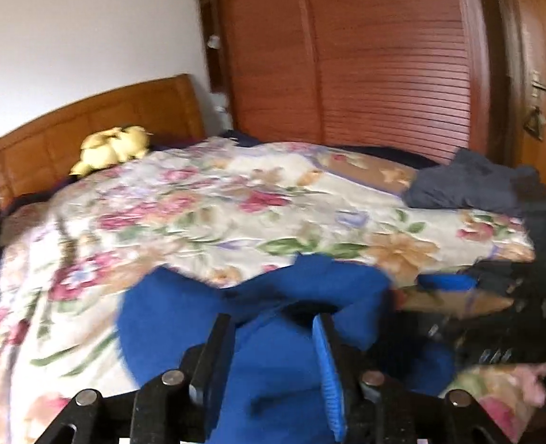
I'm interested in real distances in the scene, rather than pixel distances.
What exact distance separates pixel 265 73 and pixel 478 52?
103.7 centimetres

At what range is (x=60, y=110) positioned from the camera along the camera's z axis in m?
1.34

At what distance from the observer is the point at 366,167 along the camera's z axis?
83.6 cm

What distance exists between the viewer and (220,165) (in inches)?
48.13

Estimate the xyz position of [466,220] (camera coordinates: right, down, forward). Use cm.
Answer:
(43.5, -1.4, 56.0)

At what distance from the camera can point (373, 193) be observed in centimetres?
75.3

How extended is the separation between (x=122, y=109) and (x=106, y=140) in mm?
327

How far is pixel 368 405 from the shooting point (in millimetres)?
64

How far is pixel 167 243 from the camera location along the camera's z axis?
0.68m

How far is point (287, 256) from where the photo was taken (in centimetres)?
56.6

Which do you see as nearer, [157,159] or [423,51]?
[423,51]

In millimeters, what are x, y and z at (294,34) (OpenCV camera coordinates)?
(95, -851, 1129)

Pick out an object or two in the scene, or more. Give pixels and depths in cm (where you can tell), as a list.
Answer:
- blue garment (281,375)
- headboard (100,122): 149.9 cm
- floral bedspread (196,227): 73.9 cm

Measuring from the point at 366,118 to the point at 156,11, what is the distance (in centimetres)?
162.8

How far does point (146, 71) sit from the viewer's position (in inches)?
65.00

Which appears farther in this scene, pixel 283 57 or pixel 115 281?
pixel 283 57

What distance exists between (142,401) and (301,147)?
1033mm

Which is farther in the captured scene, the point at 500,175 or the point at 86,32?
the point at 86,32
